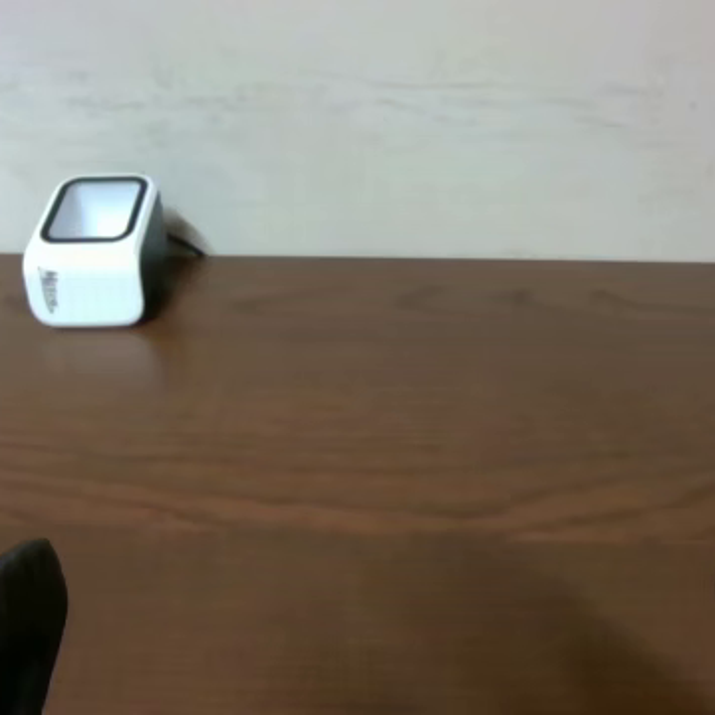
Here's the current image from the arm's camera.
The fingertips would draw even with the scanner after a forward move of 39 cm.
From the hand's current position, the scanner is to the left.
